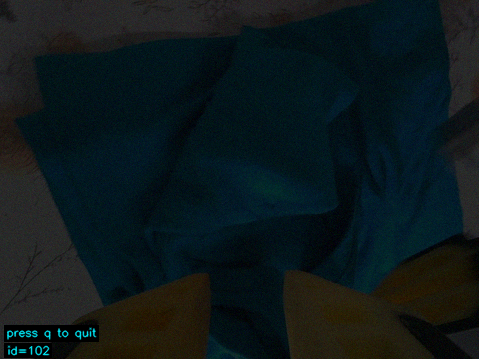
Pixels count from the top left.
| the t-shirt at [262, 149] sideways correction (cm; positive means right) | 0.8 |
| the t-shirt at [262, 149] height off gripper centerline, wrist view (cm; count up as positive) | 2.0 |
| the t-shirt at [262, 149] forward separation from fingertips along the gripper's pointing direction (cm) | 7.2 |
